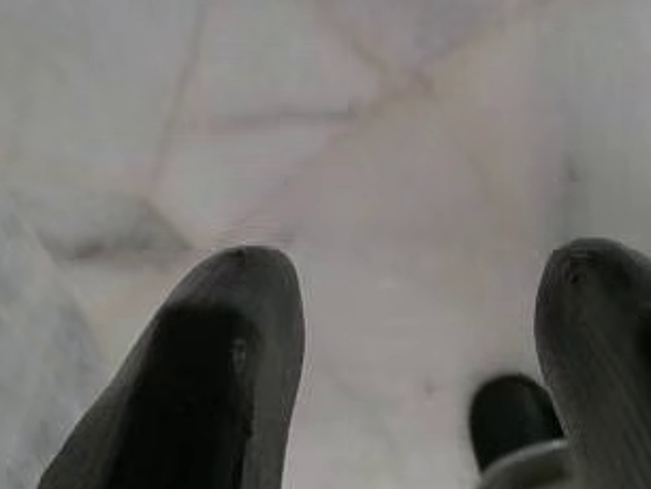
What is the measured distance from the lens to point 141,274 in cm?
69.3

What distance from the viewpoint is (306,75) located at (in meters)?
0.67

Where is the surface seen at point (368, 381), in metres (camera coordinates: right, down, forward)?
(0.034, 0.105, 0.667)

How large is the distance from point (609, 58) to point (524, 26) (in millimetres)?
68

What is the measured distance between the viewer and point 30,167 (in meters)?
0.71

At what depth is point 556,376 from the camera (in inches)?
3.70

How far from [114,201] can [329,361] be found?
0.705 feet

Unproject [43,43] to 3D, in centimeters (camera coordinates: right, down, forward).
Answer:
(-23.1, -16.5, 70.7)

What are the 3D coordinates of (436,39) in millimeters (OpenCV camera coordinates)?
(85, -157, 649)

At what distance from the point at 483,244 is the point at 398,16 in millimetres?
187

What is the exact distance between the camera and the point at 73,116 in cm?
70.1

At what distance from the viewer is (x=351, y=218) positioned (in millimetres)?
664

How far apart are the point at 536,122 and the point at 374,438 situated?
0.891ft

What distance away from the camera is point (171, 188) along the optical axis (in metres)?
0.69

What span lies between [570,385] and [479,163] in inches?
22.48

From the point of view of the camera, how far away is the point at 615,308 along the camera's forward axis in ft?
0.27

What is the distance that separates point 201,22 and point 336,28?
0.356 feet

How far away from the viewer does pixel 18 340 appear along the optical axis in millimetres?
712
